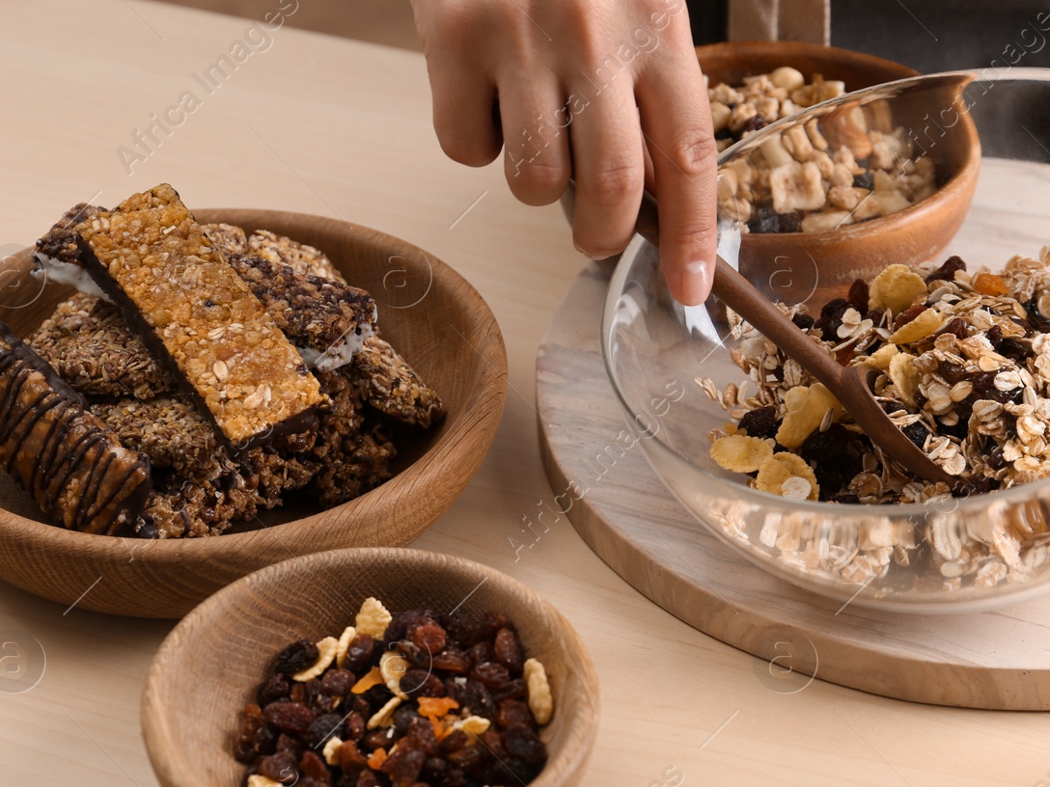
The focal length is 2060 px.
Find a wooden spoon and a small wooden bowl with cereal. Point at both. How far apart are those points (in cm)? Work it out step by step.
Wooden spoon: pixel (813, 361), depth: about 65.1 cm
Small wooden bowl with cereal: pixel (371, 731), depth: about 57.9 cm
Gap in the image plane: about 17.0 cm
Depth gap = 65.1 - 57.9 = 7.2 cm
Distance = sqrt(gap in the image plane^2 + depth gap^2) = sqrt(17.0^2 + 7.2^2) = 18.5 cm
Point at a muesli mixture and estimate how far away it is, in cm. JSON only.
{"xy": [967, 415], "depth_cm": 63.7}
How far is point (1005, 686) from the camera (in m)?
0.613
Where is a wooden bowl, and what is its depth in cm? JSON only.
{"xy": [214, 561], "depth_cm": 61.3}
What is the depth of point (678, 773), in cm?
60.6
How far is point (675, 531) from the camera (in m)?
0.668
